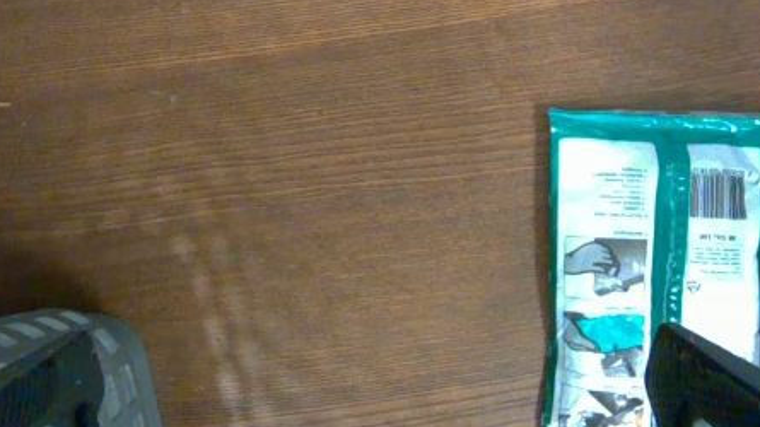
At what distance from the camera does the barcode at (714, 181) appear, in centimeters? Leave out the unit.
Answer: 34.4
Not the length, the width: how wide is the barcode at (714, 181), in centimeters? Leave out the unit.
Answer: 3.3
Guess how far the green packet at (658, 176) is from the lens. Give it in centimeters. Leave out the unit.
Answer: 34.5
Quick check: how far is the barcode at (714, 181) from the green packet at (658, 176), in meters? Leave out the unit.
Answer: 0.035
